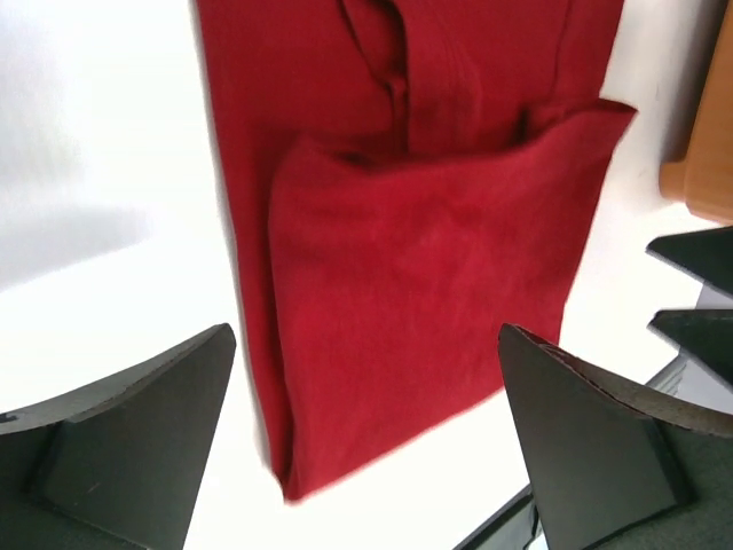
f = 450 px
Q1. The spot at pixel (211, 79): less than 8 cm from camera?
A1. no

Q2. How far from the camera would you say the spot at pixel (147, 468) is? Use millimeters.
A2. about 90 mm

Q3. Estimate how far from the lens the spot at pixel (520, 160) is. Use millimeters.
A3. about 248 mm

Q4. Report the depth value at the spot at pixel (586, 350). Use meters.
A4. about 0.446 m

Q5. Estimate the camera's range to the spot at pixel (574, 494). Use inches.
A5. about 3.6 in

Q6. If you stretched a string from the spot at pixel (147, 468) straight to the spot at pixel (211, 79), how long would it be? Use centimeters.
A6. about 12.4 cm

